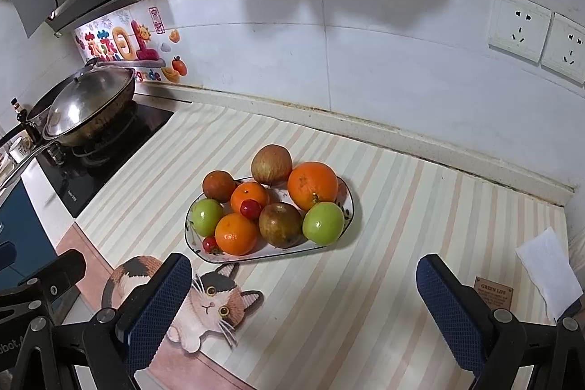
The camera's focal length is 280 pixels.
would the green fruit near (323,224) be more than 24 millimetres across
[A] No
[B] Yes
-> [B]
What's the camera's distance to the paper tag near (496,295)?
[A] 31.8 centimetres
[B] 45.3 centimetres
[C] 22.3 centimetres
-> [A]
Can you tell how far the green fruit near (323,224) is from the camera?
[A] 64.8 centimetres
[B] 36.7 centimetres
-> [B]
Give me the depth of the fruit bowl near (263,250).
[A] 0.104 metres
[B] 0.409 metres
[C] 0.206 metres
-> [B]
